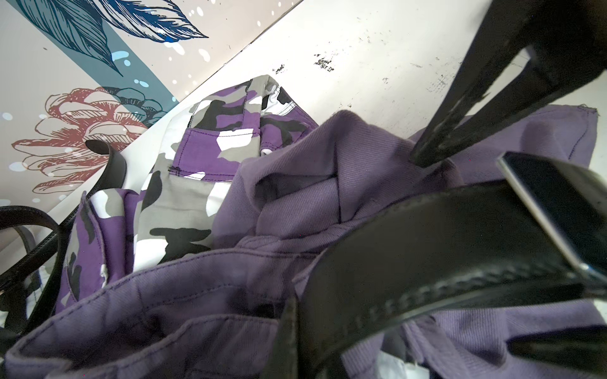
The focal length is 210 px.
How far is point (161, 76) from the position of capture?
46.0cm

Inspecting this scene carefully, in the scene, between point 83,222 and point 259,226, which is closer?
point 259,226

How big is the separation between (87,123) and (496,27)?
1.950 feet

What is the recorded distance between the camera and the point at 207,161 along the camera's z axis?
0.857 ft

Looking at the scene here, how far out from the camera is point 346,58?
0.404 m

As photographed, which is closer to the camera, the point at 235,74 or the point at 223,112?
the point at 223,112

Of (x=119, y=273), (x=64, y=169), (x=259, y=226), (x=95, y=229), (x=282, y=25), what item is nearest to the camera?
(x=259, y=226)

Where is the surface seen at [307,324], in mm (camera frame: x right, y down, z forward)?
(2, 43, 70)

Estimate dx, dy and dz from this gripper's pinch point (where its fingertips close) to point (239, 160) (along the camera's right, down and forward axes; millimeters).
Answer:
(-77, -79, 166)

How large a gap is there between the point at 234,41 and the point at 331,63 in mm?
281

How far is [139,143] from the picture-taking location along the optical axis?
0.432 meters

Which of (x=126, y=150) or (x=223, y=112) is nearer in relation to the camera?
(x=223, y=112)

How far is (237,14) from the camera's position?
506mm

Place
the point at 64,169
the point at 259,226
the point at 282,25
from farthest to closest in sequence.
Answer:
the point at 282,25 > the point at 64,169 > the point at 259,226

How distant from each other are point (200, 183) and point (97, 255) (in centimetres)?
11.9

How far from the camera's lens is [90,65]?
381mm

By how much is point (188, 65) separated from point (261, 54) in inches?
6.66

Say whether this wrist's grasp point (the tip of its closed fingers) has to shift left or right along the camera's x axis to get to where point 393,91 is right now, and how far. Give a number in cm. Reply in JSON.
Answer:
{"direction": "right", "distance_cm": 14.5}

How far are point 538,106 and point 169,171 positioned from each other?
29.4cm

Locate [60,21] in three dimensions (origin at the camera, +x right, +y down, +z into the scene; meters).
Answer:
(-0.384, -0.244, 0.338)

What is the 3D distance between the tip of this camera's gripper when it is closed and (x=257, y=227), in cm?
8.6

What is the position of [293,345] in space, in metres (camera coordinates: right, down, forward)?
(-0.003, 0.047, 0.067)

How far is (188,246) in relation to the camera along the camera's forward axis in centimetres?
20.2

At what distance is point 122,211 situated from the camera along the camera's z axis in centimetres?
25.7

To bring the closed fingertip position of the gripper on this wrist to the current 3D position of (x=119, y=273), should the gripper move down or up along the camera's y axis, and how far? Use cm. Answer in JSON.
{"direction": "down", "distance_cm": 3.3}

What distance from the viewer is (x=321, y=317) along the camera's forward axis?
6.6 cm

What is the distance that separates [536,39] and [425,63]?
0.333 m
